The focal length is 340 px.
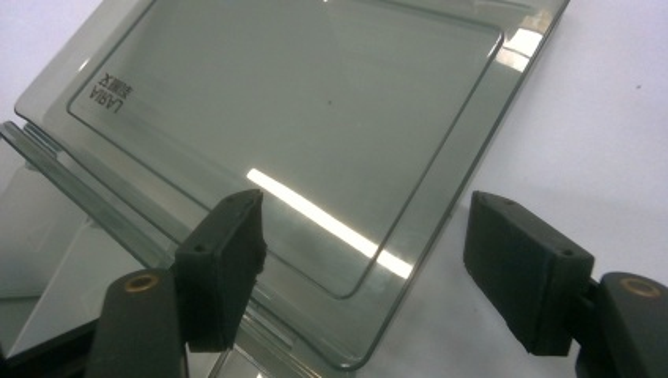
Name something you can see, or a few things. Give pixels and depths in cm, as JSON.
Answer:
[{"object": "lid", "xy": [298, 118], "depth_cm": 14.5}]

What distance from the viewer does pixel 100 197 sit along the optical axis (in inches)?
4.46

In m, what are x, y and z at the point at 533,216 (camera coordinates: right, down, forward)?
(0.045, 0.006, 0.077)

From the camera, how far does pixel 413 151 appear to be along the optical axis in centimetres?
12.7

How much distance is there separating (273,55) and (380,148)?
70 mm

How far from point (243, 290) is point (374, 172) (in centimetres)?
6.9

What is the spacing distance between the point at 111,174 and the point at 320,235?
11.5 centimetres

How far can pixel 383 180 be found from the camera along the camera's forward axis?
5.04 inches

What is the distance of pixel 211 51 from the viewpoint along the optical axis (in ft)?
0.558

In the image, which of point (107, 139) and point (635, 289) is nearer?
point (635, 289)

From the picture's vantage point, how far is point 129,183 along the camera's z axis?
165mm

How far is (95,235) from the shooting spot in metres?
0.116

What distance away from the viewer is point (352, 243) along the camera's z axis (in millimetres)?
125

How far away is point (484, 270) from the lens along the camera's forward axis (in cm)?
8.6

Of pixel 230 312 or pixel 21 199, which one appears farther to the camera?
pixel 21 199

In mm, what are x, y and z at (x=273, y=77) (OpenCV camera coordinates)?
(-27, -50, 154)

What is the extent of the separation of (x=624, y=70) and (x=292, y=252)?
126mm

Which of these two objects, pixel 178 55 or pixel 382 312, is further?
pixel 178 55
